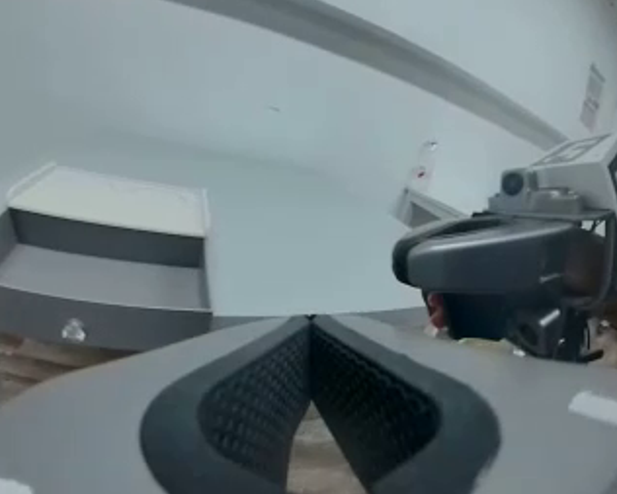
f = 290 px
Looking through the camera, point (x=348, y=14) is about 95.7 centimetres away.
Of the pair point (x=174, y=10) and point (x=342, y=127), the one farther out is point (x=342, y=127).
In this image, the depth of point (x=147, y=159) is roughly 74.6 centimetres.
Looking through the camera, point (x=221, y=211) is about 57.0 centimetres away.
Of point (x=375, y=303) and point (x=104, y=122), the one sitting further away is point (x=104, y=122).
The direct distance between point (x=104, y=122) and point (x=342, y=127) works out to 105.1 centimetres.
